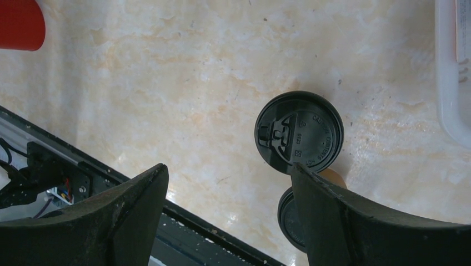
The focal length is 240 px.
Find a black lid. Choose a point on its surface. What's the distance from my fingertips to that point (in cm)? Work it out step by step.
Where the fingertips would meet: at (229, 167), depth ≈ 14.9 cm
Black lid: at (298, 126), depth ≈ 23.6 cm
Forward = object depth − fingertip depth = 23.6 − 14.9 = 8.7 cm
Right of the fingertips ≈ 6.6 cm
Down from the fingertips ≈ -2.9 cm
Straight-line distance = √(forward² + right² + down²) = √(8.7² + 6.6² + (-2.9)²) = 11.3 cm
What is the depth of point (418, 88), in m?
0.276
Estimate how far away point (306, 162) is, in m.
0.242
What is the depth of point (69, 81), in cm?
47.2
